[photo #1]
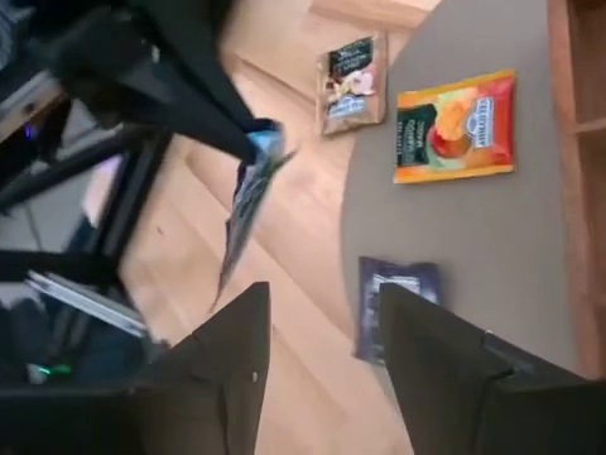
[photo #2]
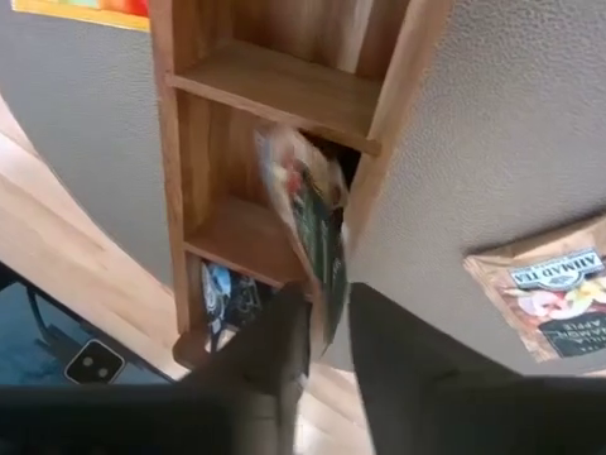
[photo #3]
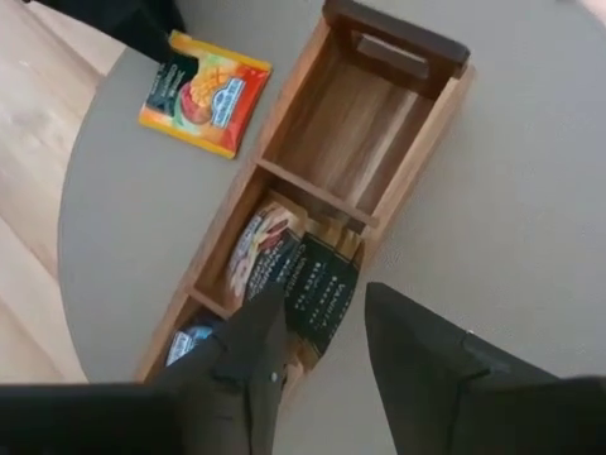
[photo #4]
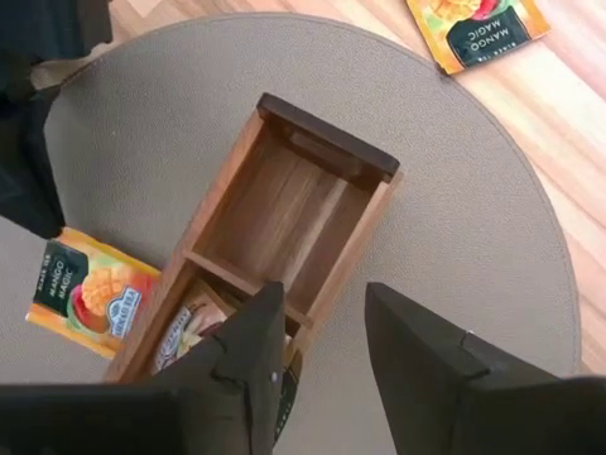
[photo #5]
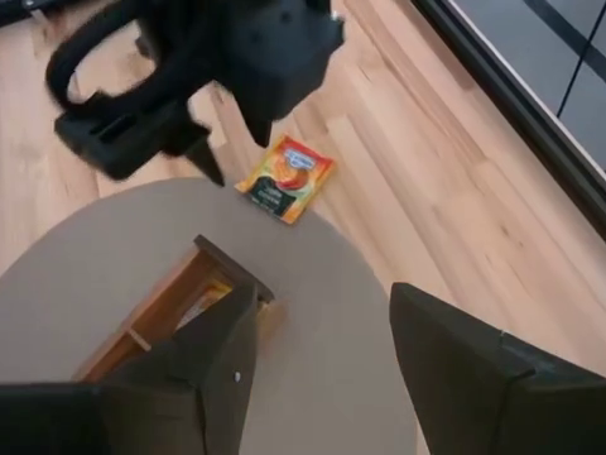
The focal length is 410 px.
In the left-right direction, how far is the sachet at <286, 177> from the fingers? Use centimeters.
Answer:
Just about 1.3cm left.
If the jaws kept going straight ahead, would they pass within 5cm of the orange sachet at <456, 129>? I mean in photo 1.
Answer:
No
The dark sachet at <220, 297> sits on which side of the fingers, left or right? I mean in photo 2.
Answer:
That's left.
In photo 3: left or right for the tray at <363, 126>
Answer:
Pretty sure it's right.
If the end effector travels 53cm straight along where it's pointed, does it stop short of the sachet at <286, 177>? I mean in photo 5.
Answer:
No
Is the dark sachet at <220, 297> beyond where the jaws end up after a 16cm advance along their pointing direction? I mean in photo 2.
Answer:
No
